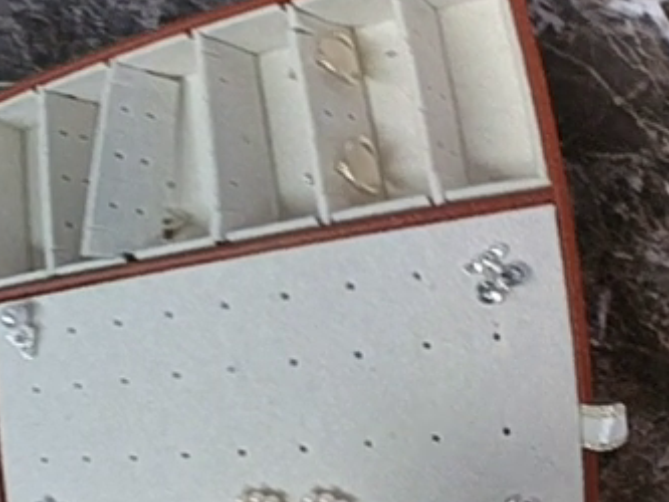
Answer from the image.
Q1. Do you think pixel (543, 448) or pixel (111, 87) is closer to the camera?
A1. Between pixel (543, 448) and pixel (111, 87), the one that comes first in depth is pixel (543, 448).

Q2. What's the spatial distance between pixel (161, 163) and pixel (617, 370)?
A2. The straight-line distance between pixel (161, 163) and pixel (617, 370) is 4.8 in.

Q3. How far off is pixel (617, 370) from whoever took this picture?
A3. In this image, the depth of pixel (617, 370) is roughly 5.8 in.

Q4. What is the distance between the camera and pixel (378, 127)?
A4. Along the camera's viewing axis, pixel (378, 127) is 6.5 in out.

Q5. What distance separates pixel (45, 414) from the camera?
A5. The depth at pixel (45, 414) is 6.4 in.

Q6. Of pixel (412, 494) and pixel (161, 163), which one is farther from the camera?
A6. Comparing pixel (161, 163) with pixel (412, 494), the object at greater depth is pixel (161, 163).

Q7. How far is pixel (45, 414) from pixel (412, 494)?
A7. The straight-line distance between pixel (45, 414) and pixel (412, 494) is 3.8 in.

